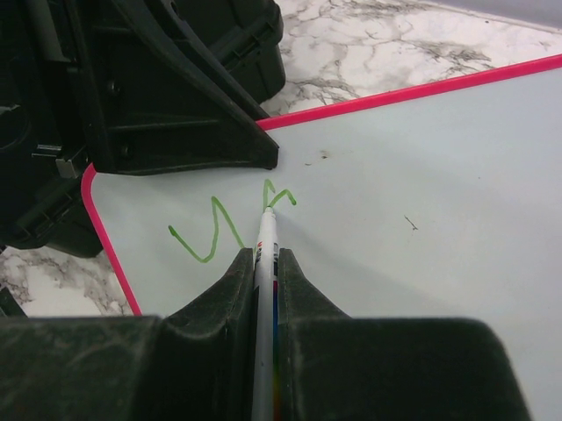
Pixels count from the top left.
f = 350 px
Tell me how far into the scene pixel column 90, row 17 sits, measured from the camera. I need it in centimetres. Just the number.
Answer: 12.4
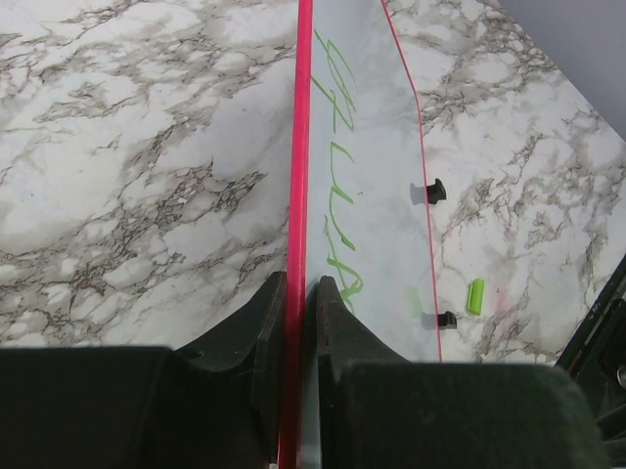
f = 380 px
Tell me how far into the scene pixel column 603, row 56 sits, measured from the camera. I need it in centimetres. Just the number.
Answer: 60.9
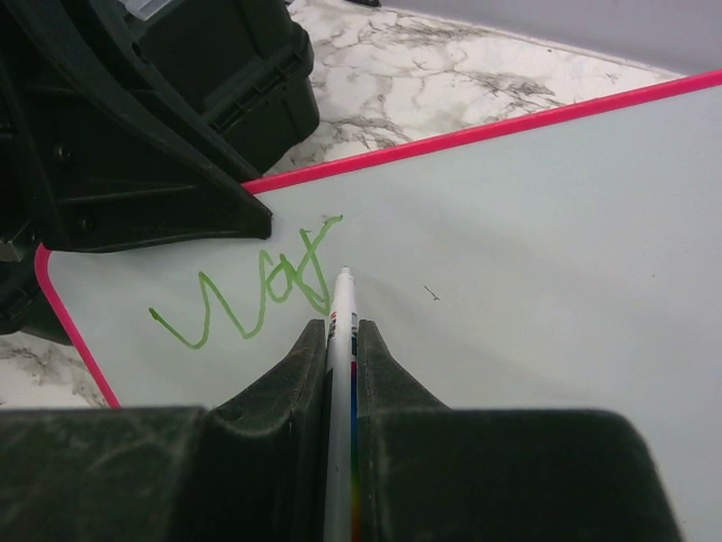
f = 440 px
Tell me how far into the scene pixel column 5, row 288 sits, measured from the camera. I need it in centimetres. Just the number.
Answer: 36.5
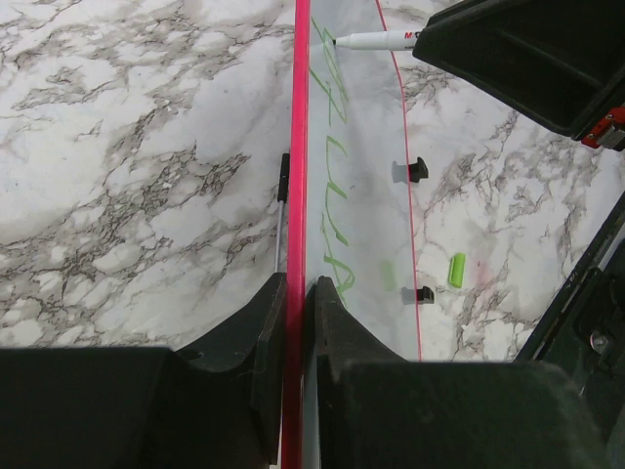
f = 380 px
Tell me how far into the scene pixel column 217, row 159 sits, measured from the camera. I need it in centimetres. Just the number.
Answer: 39.9
